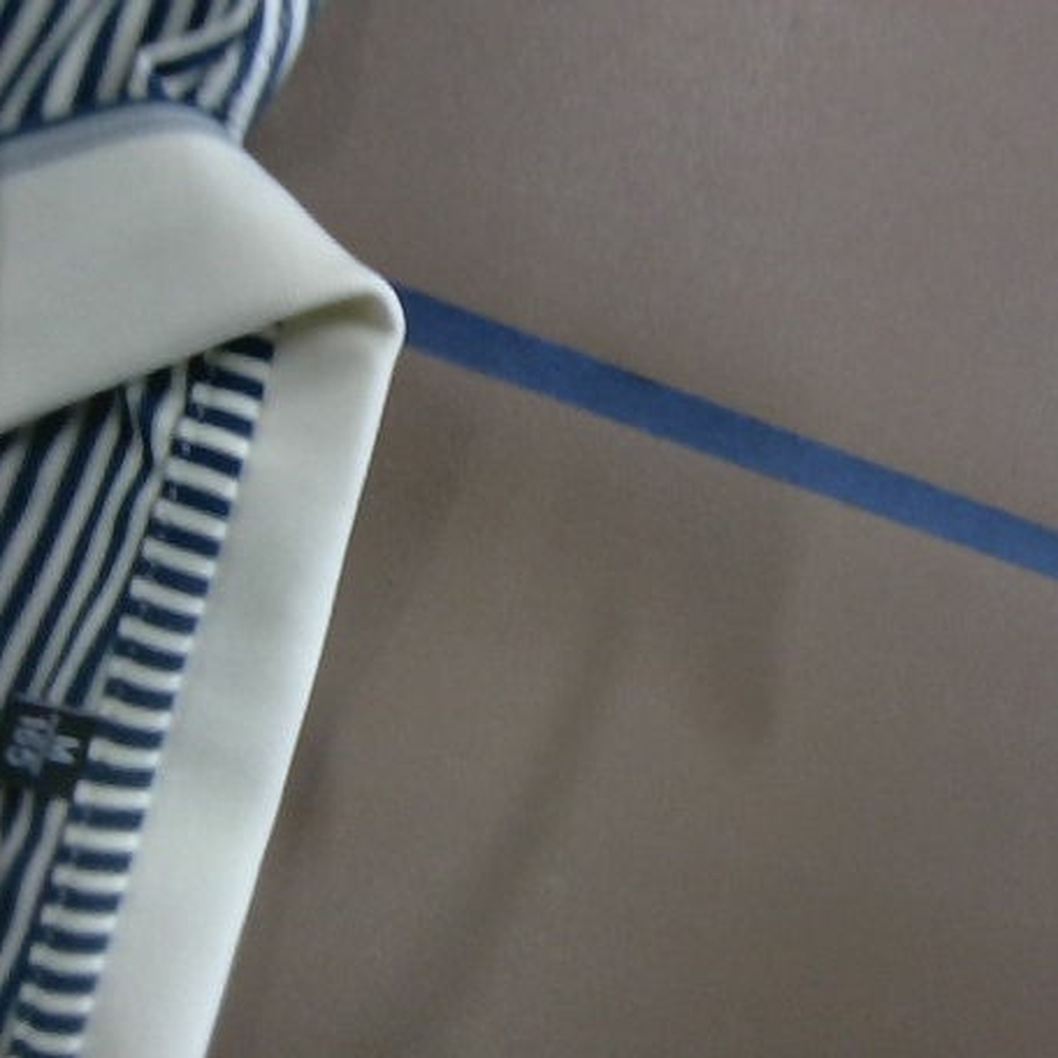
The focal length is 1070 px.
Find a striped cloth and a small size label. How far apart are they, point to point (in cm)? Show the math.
Striped cloth: pixel (66, 527), depth ≈ 16.5 cm
Small size label: pixel (40, 743), depth ≈ 16.7 cm
Gap across the image ≈ 3.4 cm
Depth gap = 16.7 - 16.5 = 0.2 cm
Straight-line distance = sqrt(gap across the image^2 + depth gap^2) = sqrt(3.4^2 + 0.2^2) = 3.4 cm
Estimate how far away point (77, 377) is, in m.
0.161
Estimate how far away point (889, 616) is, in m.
0.221
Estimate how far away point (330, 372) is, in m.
0.173
